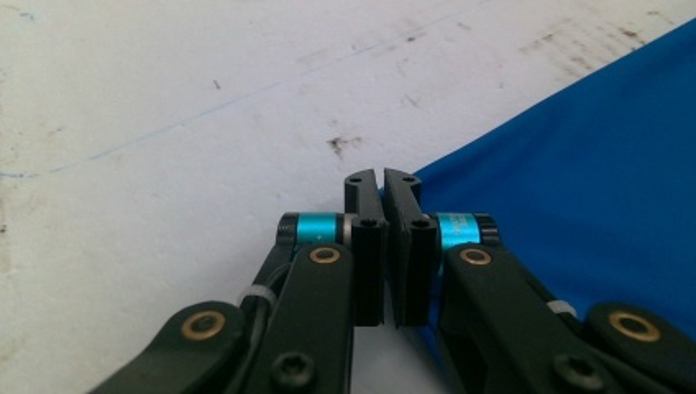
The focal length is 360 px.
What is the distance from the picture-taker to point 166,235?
0.12 meters

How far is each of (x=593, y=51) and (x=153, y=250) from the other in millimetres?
224

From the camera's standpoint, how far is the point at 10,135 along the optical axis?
130 millimetres

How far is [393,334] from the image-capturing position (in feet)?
0.34

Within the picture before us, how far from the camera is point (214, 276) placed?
0.11 meters

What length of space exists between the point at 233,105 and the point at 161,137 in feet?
0.10

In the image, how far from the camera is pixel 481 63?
0.565 feet

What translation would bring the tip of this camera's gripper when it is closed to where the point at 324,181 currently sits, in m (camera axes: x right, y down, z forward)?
(-0.019, -0.008, 0.021)

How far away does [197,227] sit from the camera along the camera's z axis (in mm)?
119

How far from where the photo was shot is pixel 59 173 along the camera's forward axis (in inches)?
4.91

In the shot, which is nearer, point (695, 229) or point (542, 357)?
point (542, 357)

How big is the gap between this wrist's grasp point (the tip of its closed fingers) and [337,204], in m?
0.02

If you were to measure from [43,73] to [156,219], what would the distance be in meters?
0.09

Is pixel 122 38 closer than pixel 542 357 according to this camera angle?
No

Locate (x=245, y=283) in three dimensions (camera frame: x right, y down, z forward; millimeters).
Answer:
(-32, 27, 112)

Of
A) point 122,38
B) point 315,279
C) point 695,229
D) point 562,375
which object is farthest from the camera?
point 122,38

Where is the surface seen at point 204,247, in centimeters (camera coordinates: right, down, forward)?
(-4.7, 1.6, 11.6)

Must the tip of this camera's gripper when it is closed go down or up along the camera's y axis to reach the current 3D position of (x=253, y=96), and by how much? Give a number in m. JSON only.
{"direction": "up", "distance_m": 0.044}

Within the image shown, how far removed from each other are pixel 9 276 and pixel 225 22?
0.435ft

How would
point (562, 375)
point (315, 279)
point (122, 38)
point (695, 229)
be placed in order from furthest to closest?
point (122, 38) → point (695, 229) → point (315, 279) → point (562, 375)

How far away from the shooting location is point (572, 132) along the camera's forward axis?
0.488 ft

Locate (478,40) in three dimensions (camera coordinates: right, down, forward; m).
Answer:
(0.066, -0.080, 0.181)

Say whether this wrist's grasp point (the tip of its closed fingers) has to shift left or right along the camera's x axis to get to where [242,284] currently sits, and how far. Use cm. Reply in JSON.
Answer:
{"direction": "left", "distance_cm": 4.3}

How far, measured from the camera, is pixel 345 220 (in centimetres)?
8.9

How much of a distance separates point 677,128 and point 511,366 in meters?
0.17

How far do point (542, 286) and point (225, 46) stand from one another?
0.16 metres
